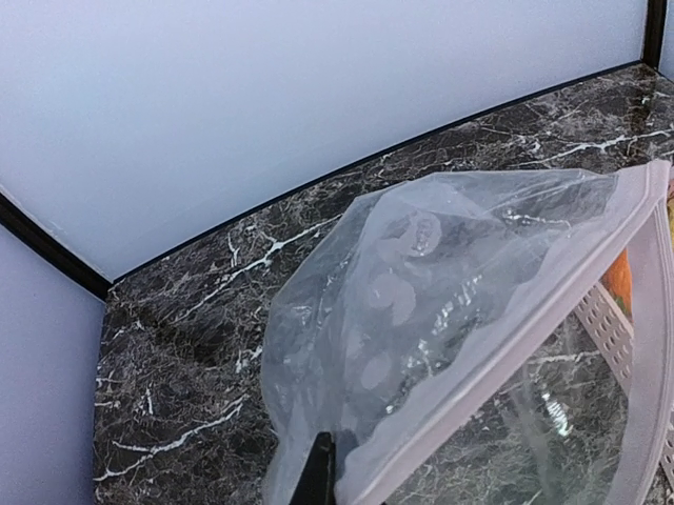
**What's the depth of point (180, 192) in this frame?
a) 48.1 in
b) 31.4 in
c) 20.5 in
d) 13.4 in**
c) 20.5 in

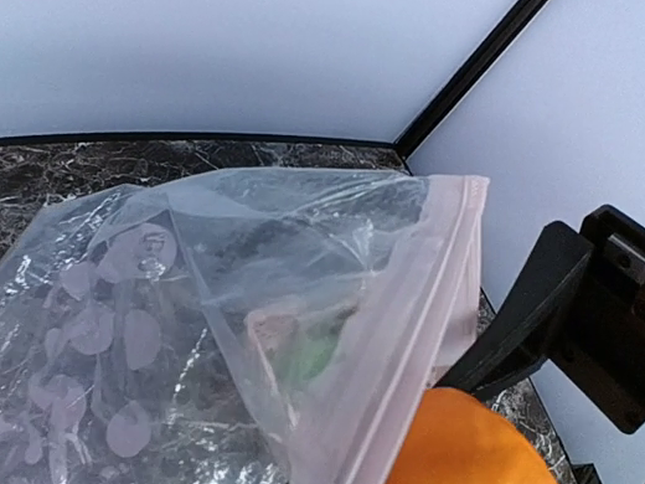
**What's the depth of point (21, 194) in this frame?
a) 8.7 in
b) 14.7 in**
b) 14.7 in

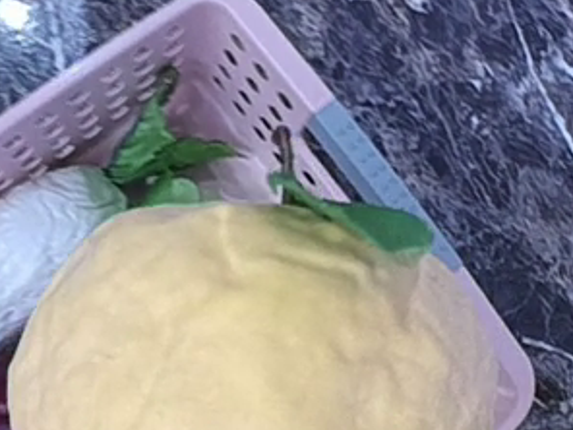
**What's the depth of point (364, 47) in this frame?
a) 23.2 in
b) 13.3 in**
b) 13.3 in

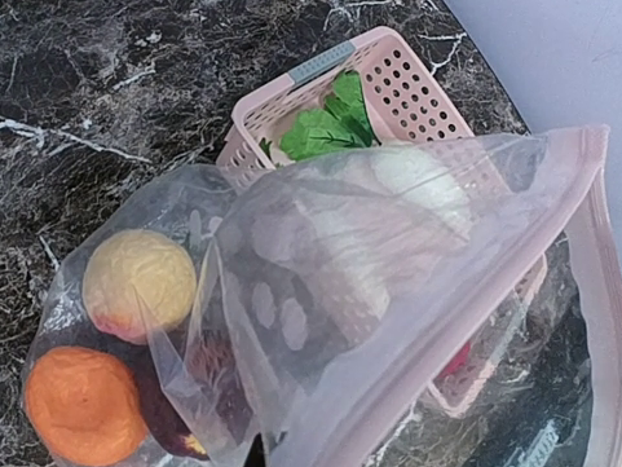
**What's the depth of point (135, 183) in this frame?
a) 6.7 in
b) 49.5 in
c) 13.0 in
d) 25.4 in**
c) 13.0 in

